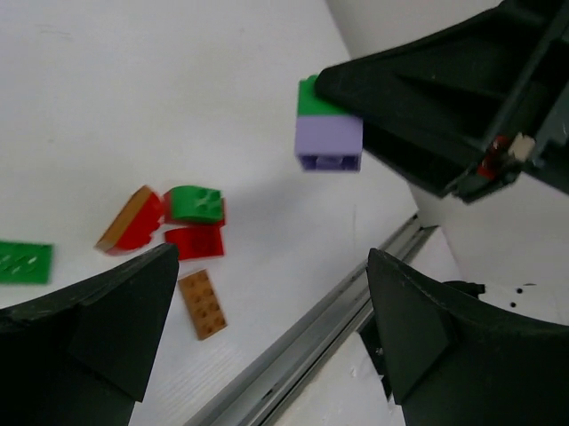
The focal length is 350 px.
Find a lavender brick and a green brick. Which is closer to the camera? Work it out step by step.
Lavender brick: at (329, 144), depth ≈ 15.8 cm
Green brick: at (24, 262), depth ≈ 25.9 cm
Depths: 15.8 < 25.9
Closer to the camera: lavender brick
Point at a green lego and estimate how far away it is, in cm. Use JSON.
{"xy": [311, 106], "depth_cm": 16.4}
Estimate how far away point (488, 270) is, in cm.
74.0
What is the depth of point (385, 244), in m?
0.626
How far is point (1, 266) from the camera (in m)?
0.248
